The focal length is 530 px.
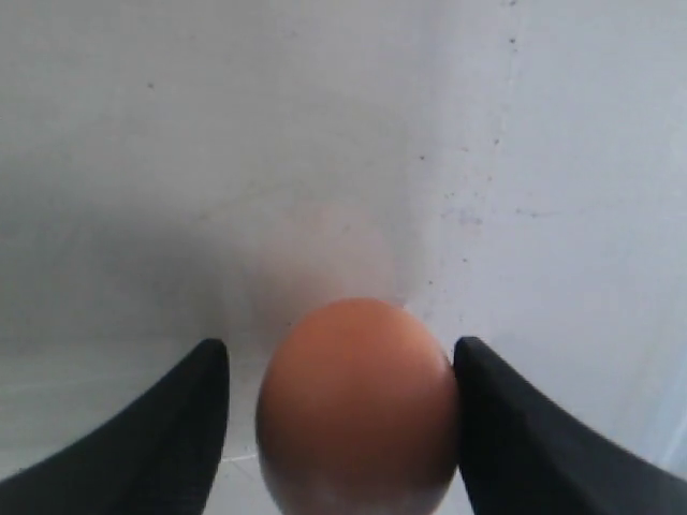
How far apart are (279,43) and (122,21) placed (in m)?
0.03

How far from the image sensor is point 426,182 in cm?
11.7

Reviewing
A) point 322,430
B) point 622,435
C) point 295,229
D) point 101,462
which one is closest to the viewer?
point 101,462

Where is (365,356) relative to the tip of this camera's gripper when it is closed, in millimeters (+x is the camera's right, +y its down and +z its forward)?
(5, -9, -21)

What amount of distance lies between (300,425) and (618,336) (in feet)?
0.34

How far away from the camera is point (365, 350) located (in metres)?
0.10

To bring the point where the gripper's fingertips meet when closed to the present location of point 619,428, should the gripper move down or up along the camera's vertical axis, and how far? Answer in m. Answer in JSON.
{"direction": "down", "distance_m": 0.031}

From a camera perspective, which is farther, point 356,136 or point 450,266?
point 450,266

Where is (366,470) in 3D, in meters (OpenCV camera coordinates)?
(0.004, 0.041, 0.093)

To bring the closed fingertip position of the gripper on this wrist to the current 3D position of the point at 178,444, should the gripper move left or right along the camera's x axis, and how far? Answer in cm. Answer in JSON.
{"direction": "left", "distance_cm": 2.7}

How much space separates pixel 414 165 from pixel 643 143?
5.4 cm

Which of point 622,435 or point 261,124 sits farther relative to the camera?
point 622,435

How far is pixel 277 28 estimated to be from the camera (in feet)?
0.32

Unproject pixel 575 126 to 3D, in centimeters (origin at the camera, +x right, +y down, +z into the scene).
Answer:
(5.1, -2.4, 11.7)

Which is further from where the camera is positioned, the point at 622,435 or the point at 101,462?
the point at 622,435

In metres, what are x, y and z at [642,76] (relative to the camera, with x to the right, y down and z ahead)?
(0.064, -0.034, 0.114)

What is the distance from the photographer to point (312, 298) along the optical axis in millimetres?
126

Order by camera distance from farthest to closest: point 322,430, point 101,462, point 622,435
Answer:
point 622,435, point 322,430, point 101,462

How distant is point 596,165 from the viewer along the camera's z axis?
0.12 meters

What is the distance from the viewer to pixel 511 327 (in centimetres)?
14.3

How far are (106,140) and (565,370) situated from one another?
13.5 centimetres

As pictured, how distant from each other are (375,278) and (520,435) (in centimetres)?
5.2

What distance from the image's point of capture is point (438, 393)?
0.332 feet

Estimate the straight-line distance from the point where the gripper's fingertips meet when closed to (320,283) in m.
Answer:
0.02

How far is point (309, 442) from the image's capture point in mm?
95

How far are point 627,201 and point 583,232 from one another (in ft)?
0.04

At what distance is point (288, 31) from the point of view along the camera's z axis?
9.7cm
